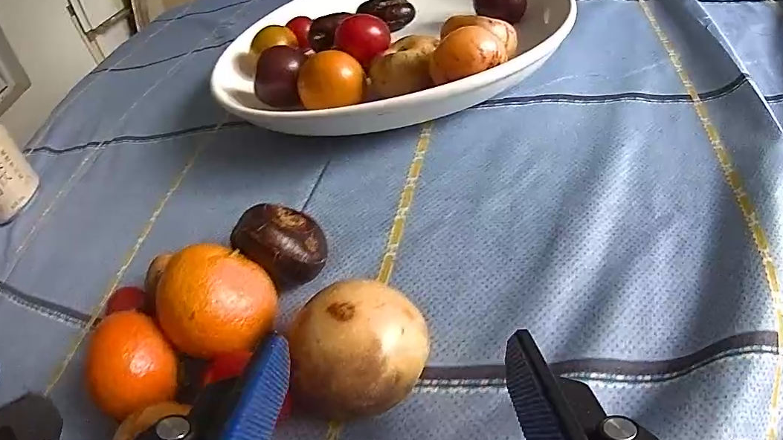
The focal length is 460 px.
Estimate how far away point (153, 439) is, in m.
0.069
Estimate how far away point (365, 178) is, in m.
0.230
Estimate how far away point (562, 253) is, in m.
0.171
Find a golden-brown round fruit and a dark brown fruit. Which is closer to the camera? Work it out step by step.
Golden-brown round fruit: pixel (332, 77), depth ≈ 23.6 cm
Dark brown fruit: pixel (286, 241), depth ≈ 17.2 cm
Compare the depths: 17.2 < 23.6
Closer to the camera: dark brown fruit
